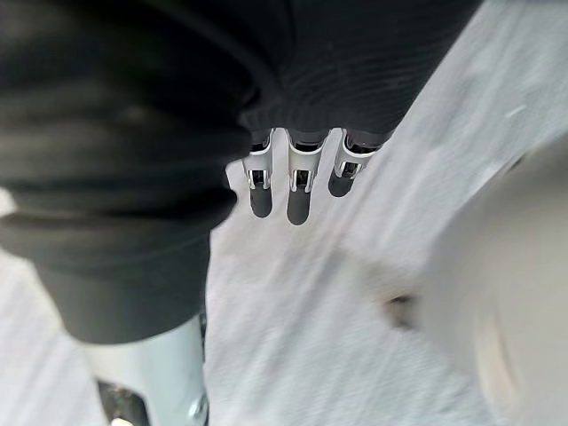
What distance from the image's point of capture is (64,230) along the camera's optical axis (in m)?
0.048

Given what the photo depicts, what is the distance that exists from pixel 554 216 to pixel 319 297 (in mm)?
441

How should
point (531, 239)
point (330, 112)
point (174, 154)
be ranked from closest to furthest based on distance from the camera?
point (174, 154) → point (330, 112) → point (531, 239)

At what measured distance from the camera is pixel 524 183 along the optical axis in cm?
14.6

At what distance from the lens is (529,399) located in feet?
0.415

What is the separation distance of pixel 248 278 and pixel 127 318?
509mm

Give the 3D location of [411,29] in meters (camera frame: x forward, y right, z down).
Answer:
(0.054, 0.027, -0.039)

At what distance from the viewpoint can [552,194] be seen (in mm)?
128

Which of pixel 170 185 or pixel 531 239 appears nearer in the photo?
pixel 170 185

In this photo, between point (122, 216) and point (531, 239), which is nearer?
point (122, 216)

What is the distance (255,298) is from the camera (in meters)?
0.546

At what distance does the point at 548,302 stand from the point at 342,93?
136mm

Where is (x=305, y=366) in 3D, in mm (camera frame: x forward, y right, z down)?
(515, 56, 274)

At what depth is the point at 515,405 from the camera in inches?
5.25

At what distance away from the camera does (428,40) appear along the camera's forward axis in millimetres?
57

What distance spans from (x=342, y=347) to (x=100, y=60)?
565 mm

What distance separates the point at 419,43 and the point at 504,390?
17.6cm

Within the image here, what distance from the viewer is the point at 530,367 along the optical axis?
0.414ft

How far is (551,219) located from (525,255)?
0.78 inches

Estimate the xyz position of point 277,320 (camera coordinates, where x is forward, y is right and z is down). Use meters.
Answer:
(0.535, 0.001, 0.194)

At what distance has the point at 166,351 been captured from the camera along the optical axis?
6.0cm

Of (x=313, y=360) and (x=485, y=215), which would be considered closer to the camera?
(x=485, y=215)

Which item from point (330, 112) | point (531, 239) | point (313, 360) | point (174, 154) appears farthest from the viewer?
point (313, 360)
